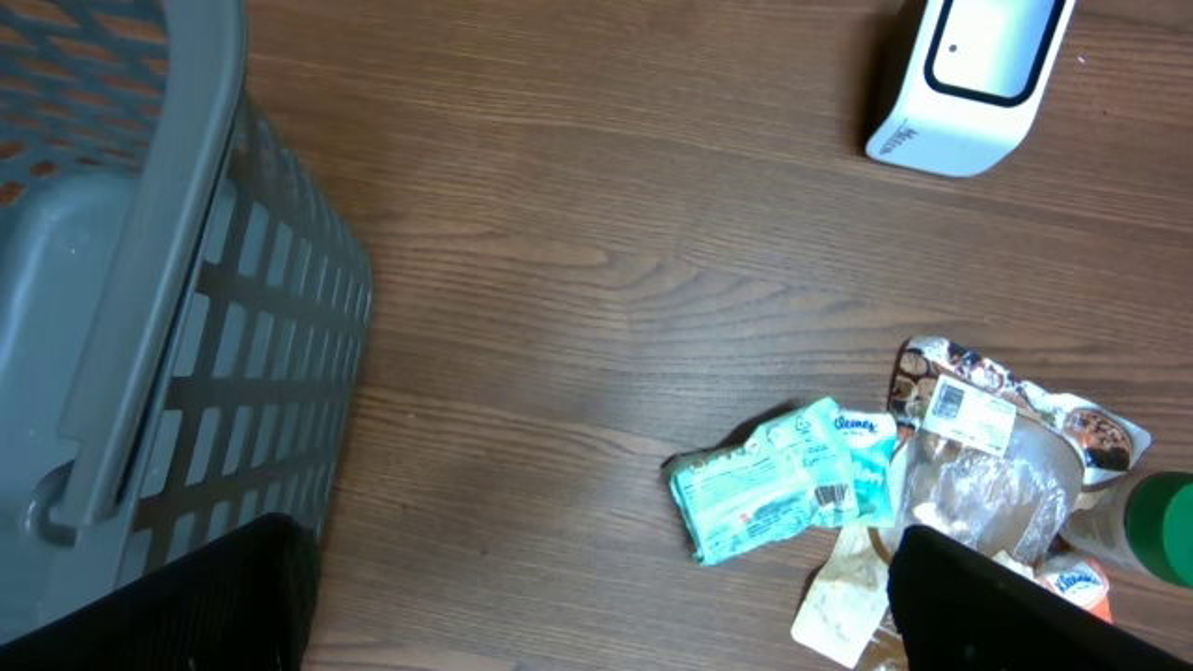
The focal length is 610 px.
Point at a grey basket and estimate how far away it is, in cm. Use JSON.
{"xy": [142, 360], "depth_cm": 14.3}
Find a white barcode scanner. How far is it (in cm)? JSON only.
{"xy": [975, 47], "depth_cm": 37.7}
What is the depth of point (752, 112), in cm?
44.3
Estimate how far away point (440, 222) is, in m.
0.425
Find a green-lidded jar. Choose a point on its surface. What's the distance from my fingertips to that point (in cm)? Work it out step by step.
Where the fingertips would meet: at (593, 551), depth ≈ 9.5 cm
Green-lidded jar: at (1132, 530), depth ≈ 35.5 cm
Ahead = object depth − fingertip depth = 35.5 − 9.5 = 26.0 cm
Right of the fingertips ≈ 31.7 cm
Down from the fingertips ≈ 8.1 cm
Total distance = √(ahead² + right² + down²) = √(26.0² + 31.7² + 8.1²) = 41.8 cm
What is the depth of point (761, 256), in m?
0.432
